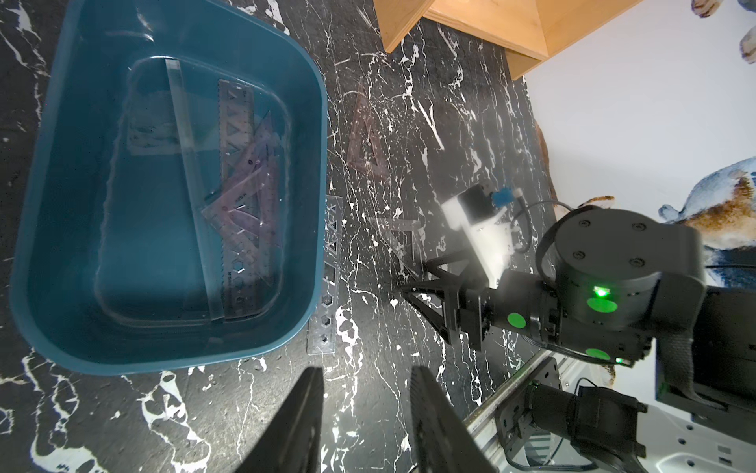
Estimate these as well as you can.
(1) Closer to the TCP: the teal storage box located at (61,205) or the reddish set square located at (368,143)?
Solution: teal storage box
(2) Is the gap between the fingertips and the purple stencil ruler located at (241,164) smaller than 10 centimeters? Answer yes or no.
Solution: No
